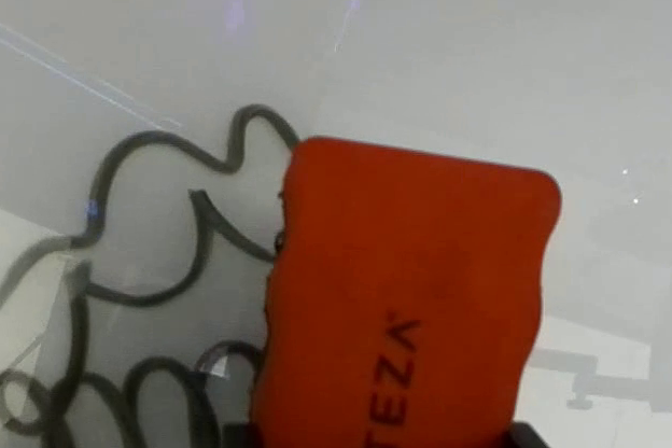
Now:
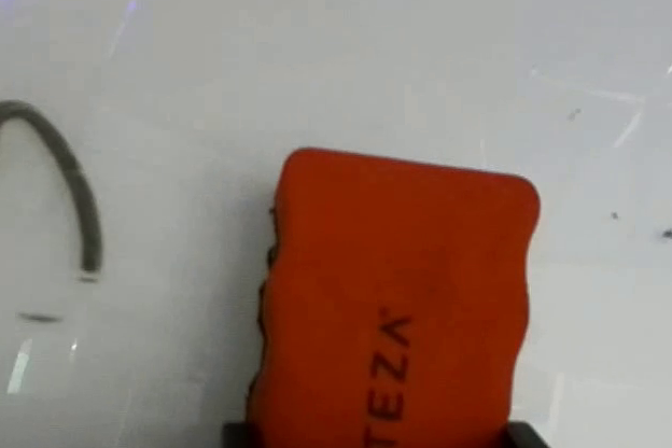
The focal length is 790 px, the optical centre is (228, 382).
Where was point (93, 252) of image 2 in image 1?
hidden
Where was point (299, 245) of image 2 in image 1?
moved
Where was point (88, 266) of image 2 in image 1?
hidden
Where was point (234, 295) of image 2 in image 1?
hidden
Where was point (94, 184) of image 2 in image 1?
hidden
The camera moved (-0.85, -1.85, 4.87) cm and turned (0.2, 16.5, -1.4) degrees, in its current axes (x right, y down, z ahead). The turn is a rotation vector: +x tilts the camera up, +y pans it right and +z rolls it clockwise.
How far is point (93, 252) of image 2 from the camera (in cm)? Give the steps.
Same point in image 1: hidden, so can't triangulate
Depth ≈ 17.5 cm
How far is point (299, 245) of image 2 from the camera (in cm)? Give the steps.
Same point in image 1: it moved, so can't triangulate
Depth ≈ 15.5 cm
